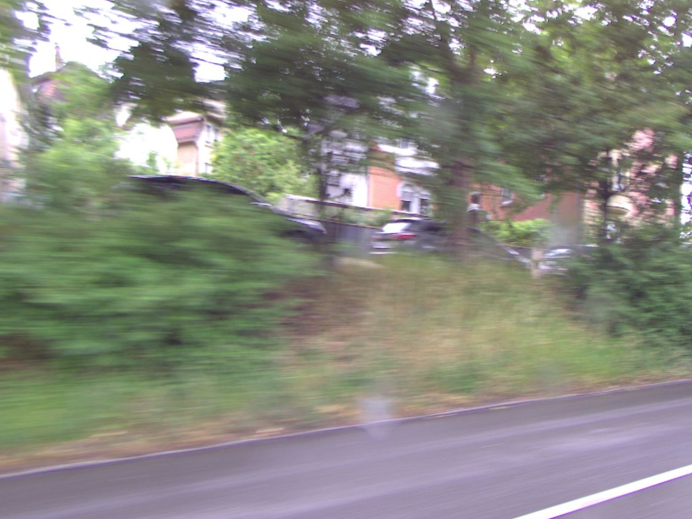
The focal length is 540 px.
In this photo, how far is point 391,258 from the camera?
10.8 metres

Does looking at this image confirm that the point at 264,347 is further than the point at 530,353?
No

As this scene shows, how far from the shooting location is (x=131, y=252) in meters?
7.01

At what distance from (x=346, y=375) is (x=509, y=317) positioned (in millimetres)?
3655

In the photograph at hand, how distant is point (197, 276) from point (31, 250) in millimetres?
1866

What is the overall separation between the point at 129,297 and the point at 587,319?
8716mm

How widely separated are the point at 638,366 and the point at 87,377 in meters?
9.14

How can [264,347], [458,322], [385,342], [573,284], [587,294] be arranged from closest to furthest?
[264,347] < [385,342] < [458,322] < [587,294] < [573,284]

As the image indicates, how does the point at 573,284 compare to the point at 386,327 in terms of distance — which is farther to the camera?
the point at 573,284

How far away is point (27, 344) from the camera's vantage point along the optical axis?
659 cm

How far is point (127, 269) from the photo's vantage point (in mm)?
6550

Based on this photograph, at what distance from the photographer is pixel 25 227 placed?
811cm

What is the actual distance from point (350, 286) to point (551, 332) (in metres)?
3.65

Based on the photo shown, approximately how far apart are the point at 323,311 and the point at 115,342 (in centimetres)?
356

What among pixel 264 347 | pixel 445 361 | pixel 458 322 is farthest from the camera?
pixel 458 322

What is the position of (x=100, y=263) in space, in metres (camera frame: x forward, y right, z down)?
(6.96, -3.01, 0.05)

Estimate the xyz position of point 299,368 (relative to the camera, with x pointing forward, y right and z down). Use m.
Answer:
(7.15, -0.60, 1.39)

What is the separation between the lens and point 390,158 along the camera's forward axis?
282 inches

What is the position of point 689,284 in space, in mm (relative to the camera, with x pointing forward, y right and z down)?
(10539, 6992, 478)

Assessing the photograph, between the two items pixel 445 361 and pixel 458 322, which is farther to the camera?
pixel 458 322

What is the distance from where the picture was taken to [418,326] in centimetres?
889

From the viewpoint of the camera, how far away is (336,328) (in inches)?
338

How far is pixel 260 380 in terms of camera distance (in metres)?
6.68
